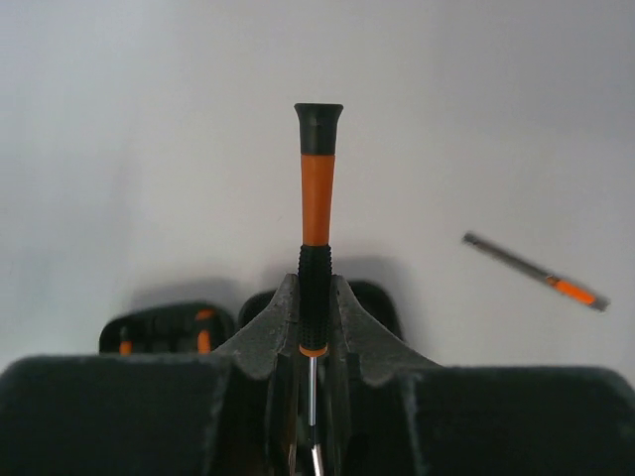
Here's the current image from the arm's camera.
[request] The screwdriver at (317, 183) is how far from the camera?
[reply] 128 millimetres.
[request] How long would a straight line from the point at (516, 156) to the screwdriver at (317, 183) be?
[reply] 286 millimetres.
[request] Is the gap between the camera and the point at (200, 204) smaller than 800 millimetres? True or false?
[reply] True.
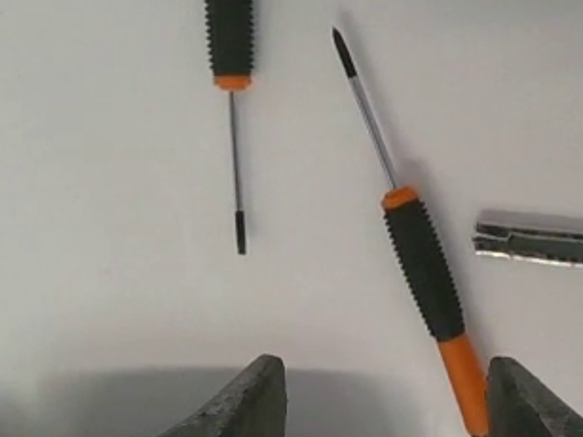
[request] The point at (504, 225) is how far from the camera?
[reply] 214 millimetres.
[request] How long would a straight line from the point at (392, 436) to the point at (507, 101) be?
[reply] 114 millimetres.
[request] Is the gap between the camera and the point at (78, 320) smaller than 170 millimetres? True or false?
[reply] False.
